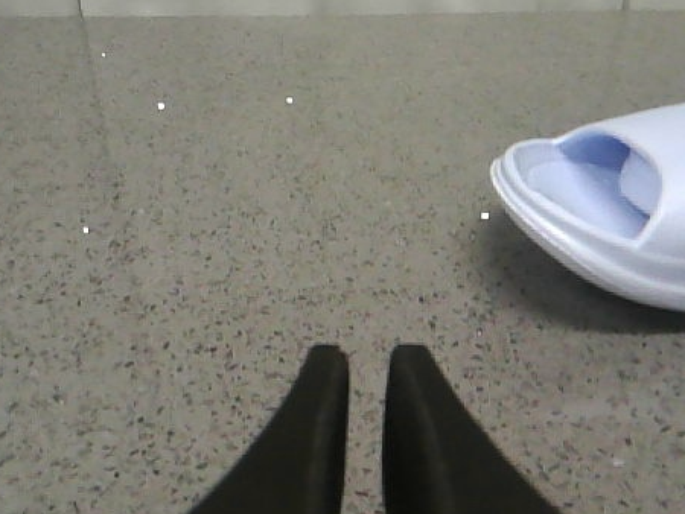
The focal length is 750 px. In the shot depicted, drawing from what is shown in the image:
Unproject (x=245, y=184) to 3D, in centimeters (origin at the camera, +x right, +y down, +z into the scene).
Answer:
(-4.5, -3.3, 34.7)

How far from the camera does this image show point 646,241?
25.5 centimetres

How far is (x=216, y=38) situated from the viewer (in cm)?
53.9

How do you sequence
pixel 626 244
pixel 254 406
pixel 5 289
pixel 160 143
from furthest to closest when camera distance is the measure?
pixel 160 143 > pixel 5 289 > pixel 626 244 > pixel 254 406

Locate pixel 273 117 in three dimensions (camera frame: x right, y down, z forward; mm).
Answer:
(-39, -77, 414)

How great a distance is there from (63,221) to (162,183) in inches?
1.88

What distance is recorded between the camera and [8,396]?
234 mm

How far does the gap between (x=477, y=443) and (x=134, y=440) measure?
154 millimetres

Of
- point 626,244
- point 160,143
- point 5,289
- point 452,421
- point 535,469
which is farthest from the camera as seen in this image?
point 160,143

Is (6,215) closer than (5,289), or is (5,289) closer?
(5,289)

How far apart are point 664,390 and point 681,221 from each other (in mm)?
58

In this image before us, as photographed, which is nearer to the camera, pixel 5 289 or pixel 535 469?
pixel 535 469

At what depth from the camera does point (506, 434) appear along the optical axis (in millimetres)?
219

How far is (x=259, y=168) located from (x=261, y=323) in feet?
0.394

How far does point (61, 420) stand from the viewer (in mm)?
225

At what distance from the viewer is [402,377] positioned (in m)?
0.102

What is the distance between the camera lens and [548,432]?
0.219 metres

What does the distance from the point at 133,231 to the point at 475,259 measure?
0.140m

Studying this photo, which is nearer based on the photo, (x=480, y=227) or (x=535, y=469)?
(x=535, y=469)

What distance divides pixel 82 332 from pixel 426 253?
0.422 ft

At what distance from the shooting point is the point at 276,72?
0.479 meters

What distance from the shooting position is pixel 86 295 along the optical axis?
0.276m

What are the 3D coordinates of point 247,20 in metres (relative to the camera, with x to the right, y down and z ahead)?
(-0.075, -0.185, 0.577)
